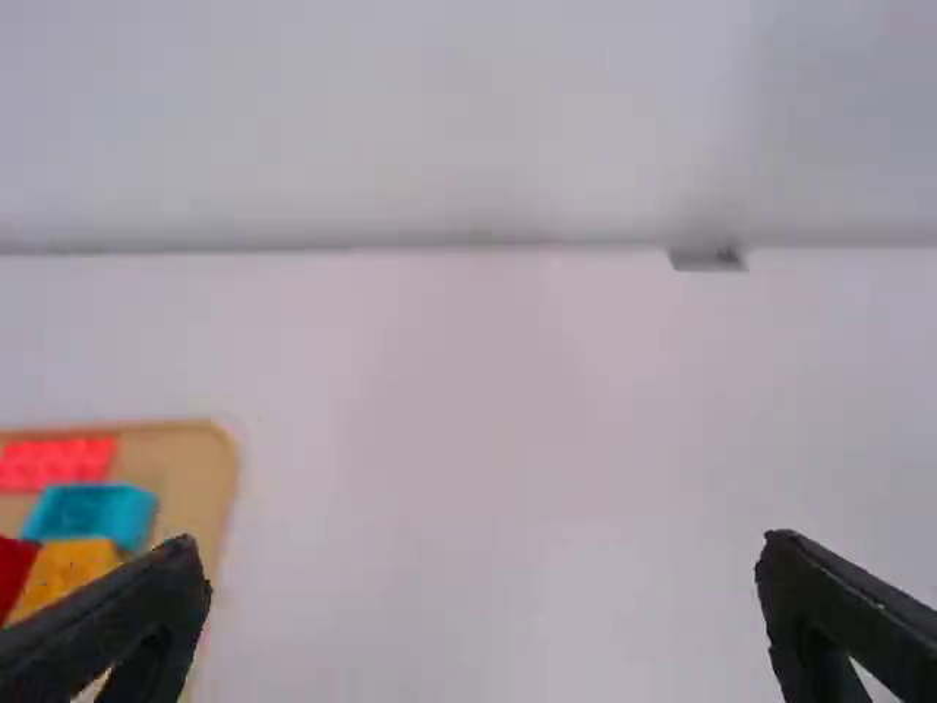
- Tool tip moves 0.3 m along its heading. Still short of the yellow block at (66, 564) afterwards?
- No
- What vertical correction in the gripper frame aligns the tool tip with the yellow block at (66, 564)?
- Down 0.145 m
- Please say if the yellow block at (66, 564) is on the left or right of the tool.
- Left
